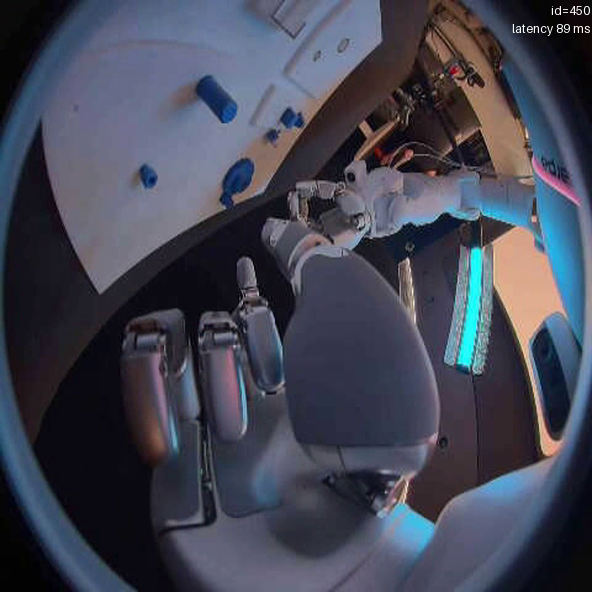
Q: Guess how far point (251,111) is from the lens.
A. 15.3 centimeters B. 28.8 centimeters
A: A
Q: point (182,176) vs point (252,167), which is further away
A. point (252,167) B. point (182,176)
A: A
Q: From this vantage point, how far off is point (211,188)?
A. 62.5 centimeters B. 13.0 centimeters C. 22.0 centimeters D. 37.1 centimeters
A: C
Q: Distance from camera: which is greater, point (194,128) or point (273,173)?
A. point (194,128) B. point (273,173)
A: B
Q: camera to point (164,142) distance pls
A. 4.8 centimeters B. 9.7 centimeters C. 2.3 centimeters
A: B
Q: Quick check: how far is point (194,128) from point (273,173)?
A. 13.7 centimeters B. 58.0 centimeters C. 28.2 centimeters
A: C
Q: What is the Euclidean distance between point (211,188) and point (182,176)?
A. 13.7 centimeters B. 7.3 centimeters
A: B
